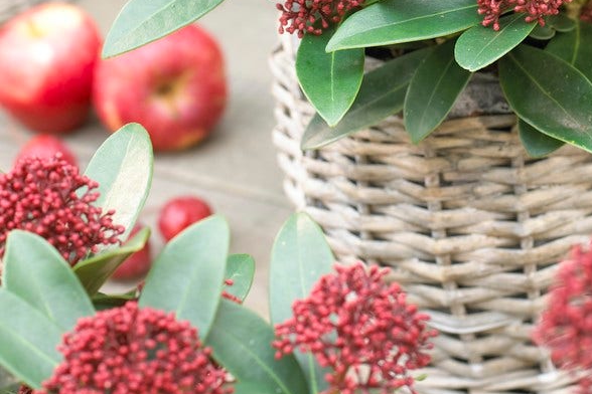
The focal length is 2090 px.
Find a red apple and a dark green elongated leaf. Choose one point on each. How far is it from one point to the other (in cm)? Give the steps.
Red apple: pixel (165, 88), depth: about 124.0 cm
Dark green elongated leaf: pixel (409, 18), depth: about 90.2 cm
Offset across the image: about 15.6 cm
Depth offset = 124.0 - 90.2 = 33.8 cm
Straight-line distance = sqrt(offset across the image^2 + depth offset^2) = sqrt(15.6^2 + 33.8^2) = 37.2 cm
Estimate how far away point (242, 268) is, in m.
0.84
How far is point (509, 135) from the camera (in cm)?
94.2
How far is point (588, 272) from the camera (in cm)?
69.8
